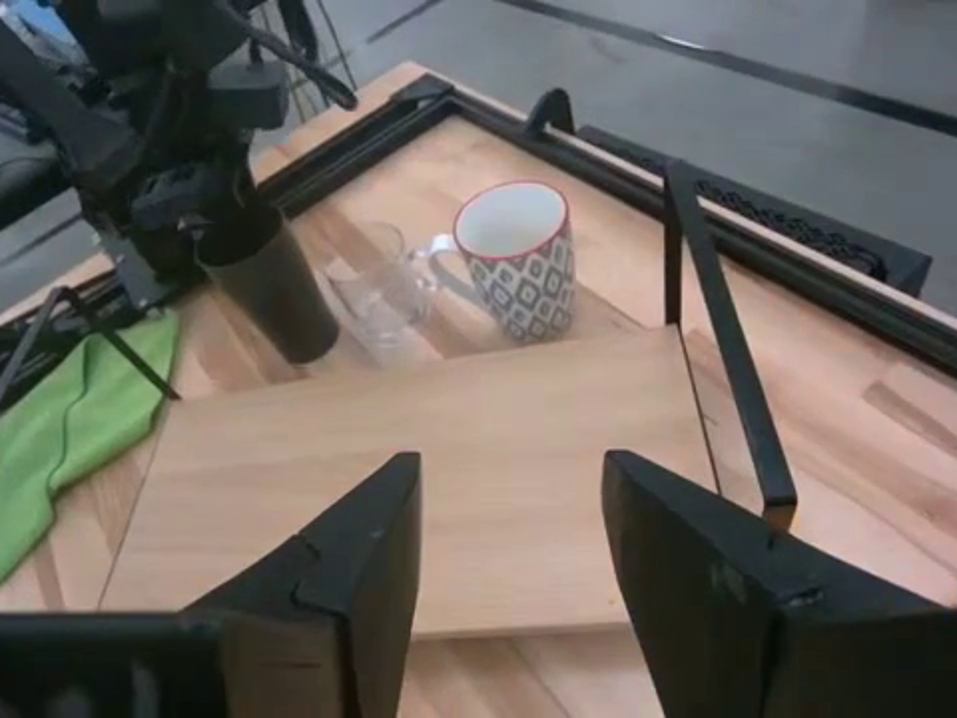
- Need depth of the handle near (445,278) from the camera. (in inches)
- Roughly 23.3 inches.
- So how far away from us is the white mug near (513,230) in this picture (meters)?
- Looks like 0.470 meters.
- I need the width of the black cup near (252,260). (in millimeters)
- The black cup near (252,260): about 62 millimeters.
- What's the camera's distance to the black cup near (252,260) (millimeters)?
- It's 493 millimeters away.
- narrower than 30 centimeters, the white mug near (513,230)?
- Yes
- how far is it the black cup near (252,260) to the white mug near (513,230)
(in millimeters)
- Estimated: 199 millimeters.
